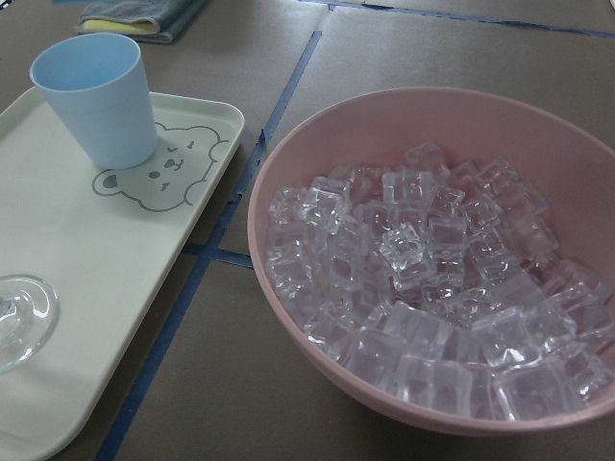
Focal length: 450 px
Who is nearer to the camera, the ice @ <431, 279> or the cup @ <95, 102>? The ice
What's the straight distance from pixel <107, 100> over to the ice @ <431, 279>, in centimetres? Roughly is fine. 25 cm
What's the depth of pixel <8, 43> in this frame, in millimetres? 506 mm
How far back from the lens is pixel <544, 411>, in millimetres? 173 mm
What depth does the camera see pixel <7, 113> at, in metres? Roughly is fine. 0.41 m
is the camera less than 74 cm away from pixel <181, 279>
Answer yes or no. Yes
